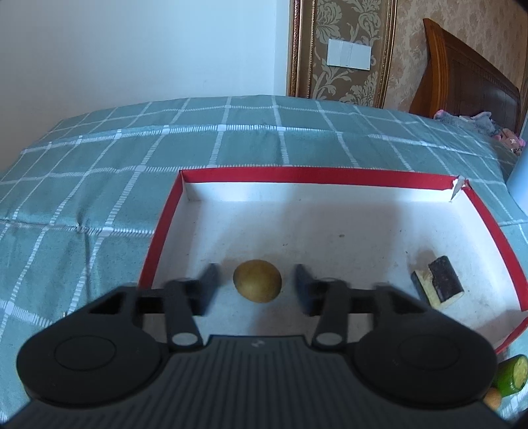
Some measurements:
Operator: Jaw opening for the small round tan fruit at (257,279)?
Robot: The width of the small round tan fruit at (257,279) is 3.0 centimeters.
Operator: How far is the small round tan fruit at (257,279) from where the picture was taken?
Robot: The picture puts the small round tan fruit at (257,279) at a depth of 14.4 centimeters.
